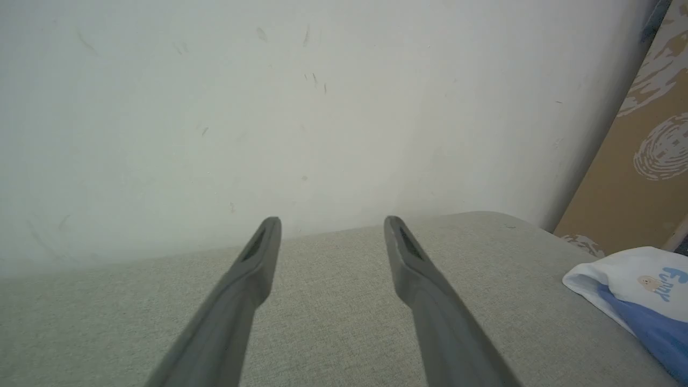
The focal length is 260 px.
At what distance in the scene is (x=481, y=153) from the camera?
663 mm

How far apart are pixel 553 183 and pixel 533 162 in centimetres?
19.2

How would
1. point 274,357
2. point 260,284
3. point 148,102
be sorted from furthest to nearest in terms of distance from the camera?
point 148,102 > point 274,357 > point 260,284

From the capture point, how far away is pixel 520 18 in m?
0.529

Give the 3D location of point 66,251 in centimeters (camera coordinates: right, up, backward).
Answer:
(-42.3, -10.0, -38.6)

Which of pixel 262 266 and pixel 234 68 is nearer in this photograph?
pixel 262 266

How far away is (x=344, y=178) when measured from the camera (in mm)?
528

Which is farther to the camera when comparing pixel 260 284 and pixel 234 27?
pixel 234 27

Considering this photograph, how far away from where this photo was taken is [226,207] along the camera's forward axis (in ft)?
1.502

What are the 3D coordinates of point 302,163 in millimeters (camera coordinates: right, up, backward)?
(-71, 41, -479)

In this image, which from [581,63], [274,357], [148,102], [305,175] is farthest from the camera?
[581,63]

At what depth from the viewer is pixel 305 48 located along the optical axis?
398 mm

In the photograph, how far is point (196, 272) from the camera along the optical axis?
29.4 cm

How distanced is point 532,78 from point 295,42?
0.582 meters

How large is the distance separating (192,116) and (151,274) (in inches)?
8.62

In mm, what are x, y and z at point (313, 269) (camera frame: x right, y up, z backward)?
(-32, -94, -301)

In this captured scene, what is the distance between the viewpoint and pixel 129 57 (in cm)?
32.2

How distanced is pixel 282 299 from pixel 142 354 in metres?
0.115

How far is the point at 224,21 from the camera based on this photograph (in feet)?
1.133

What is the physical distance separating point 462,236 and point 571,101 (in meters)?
0.670

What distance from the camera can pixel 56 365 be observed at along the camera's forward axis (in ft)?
0.601

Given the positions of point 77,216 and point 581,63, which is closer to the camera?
point 77,216

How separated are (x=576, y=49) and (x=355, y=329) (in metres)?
0.863
